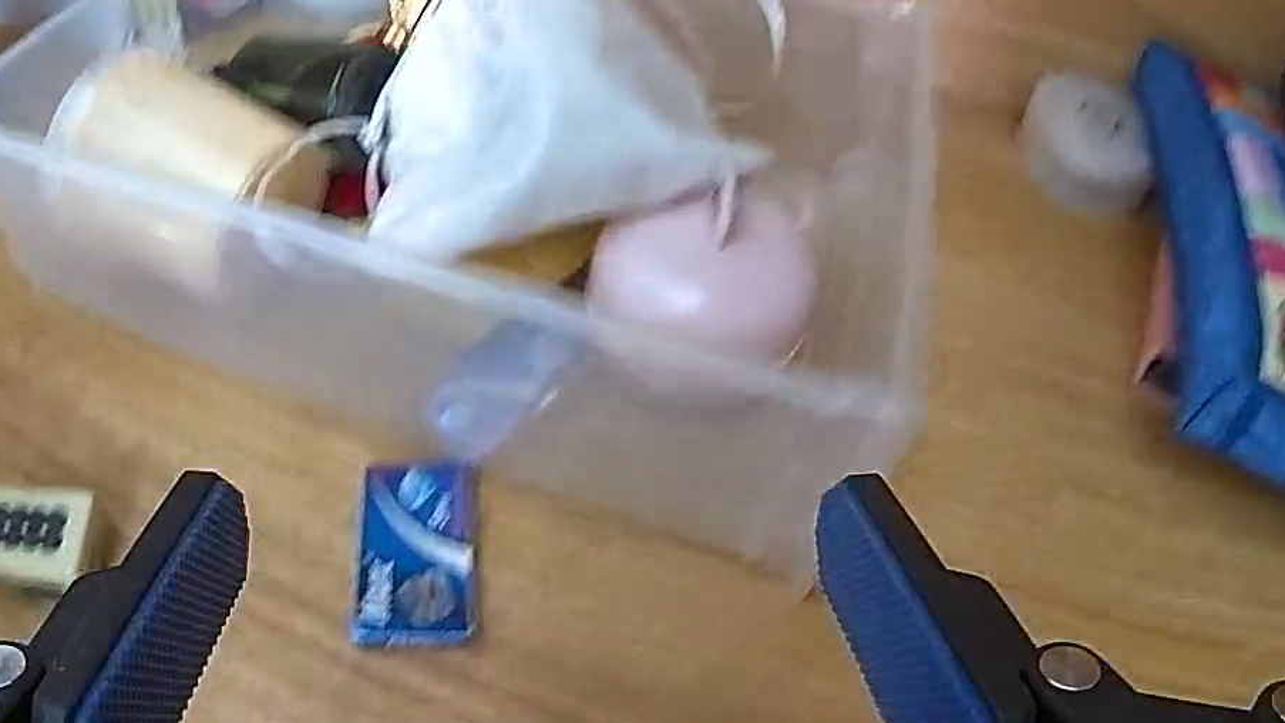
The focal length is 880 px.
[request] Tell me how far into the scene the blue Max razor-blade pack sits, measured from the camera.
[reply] Somewhere near 8.2in.
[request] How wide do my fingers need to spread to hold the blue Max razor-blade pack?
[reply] Best guess: 1.1in.
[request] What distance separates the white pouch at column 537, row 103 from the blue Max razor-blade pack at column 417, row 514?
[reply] I get 4.1in.
